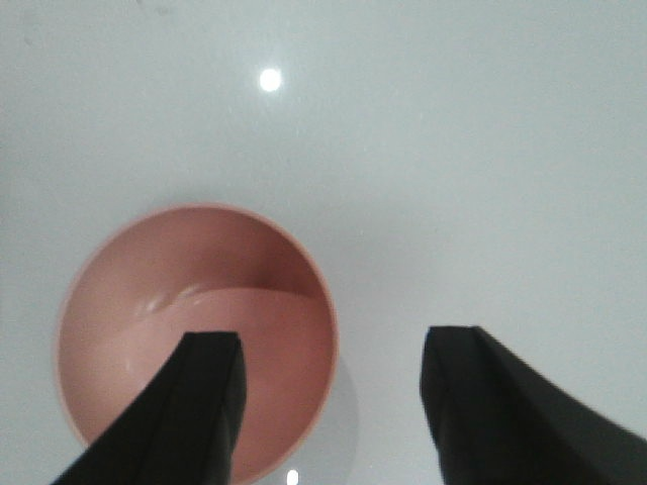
what depth is point (458, 153) at
I need it in inches. Round it. Answer in JSON.
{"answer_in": 12}
In terms of depth, which comes first from the camera: point (144, 442) or point (369, 140)? Answer in JSON.
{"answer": "point (144, 442)"}
Looking at this photo, what's the depth of point (106, 394) in inches? Round it. Answer in JSON.
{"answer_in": 10}
